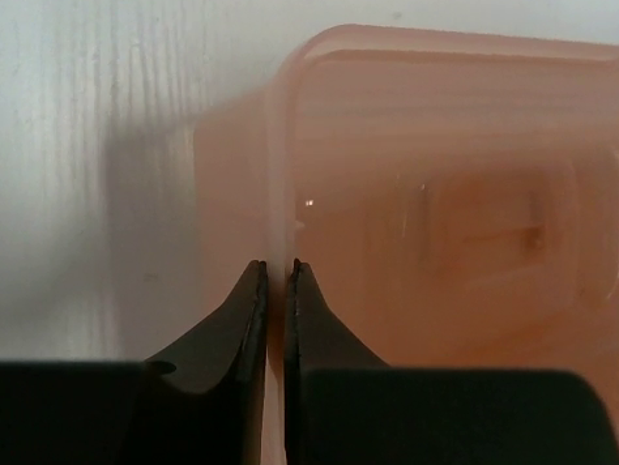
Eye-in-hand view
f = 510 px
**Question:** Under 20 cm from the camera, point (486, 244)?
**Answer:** No

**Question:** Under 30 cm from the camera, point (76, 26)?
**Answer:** Yes

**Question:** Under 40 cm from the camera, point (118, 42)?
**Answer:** Yes

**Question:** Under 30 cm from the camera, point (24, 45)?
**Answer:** Yes

